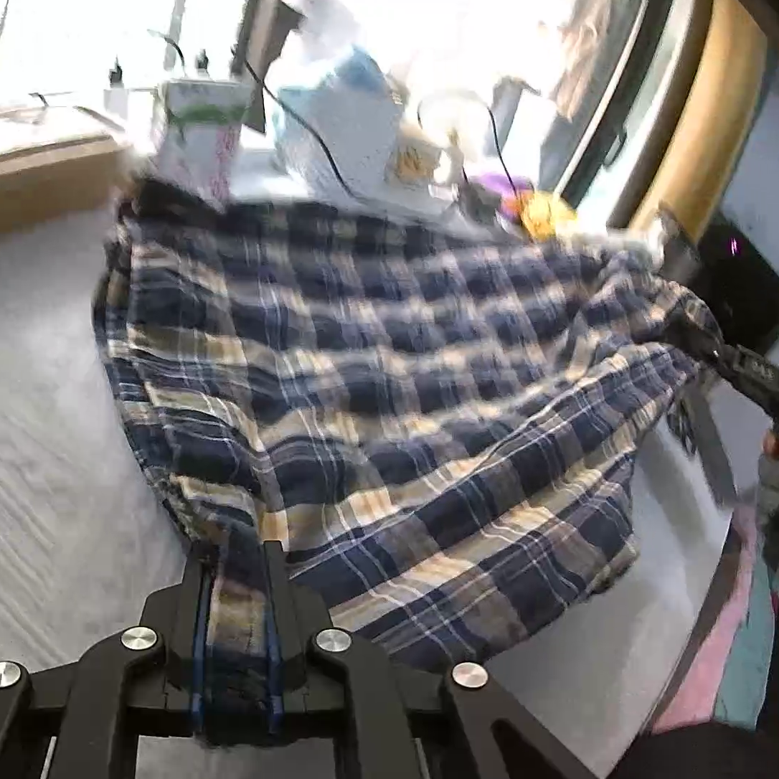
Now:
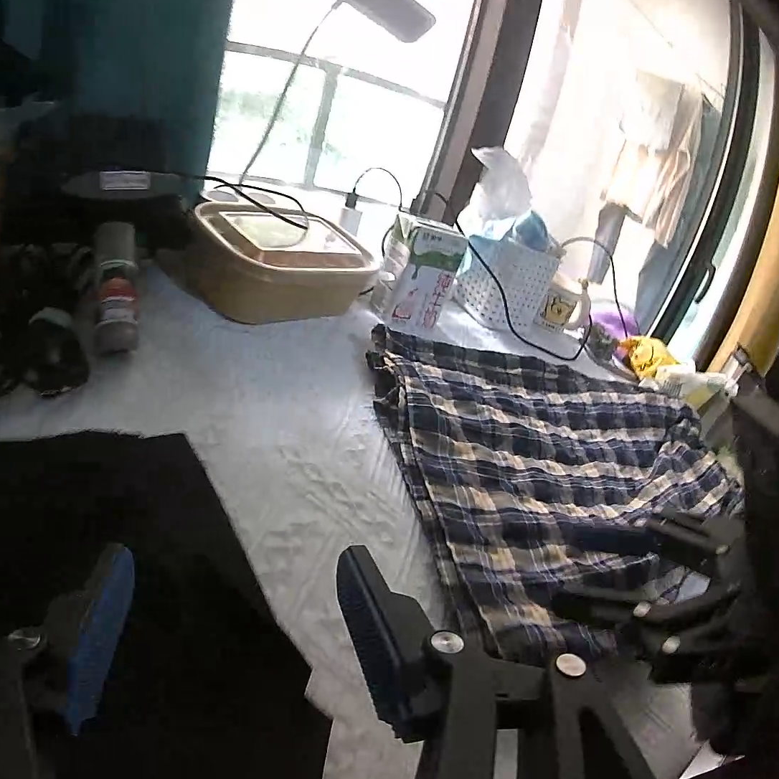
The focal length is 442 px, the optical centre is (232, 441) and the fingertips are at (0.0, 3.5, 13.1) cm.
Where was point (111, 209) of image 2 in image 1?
out of view
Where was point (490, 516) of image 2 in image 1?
[257, 459]
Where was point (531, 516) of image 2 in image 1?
[328, 448]
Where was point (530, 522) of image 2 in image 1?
[326, 459]
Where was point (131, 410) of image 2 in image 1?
out of view
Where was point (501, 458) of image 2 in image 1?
[289, 364]
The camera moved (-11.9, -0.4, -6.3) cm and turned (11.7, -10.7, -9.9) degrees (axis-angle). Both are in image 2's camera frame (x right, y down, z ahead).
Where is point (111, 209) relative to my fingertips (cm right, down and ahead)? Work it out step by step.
Same point in image 1: out of view, so can't triangulate
Depth by eye ~ 25.9 cm
Right of the camera ~ -8.1 cm
Down from the camera ~ -15.6 cm
From the fingertips = (right, down, depth) - fingertips = (-8.1, -15.6, 25.9) - (0.0, 3.5, 13.1) = (-8.1, -19.1, 12.8) cm
Between the fingers? no
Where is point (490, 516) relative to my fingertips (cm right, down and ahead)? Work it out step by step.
Same point in image 1: (257, 459)
Lens distortion: too large to triangulate
Depth by eye ~ 22.9 cm
Right of the camera ~ 15.5 cm
Down from the camera ~ 4.5 cm
From the fingertips = (right, down, depth) - fingertips = (15.5, 4.5, 22.9) - (0.0, 3.5, 13.1) = (15.5, 1.0, 9.8) cm
Between the fingers? no
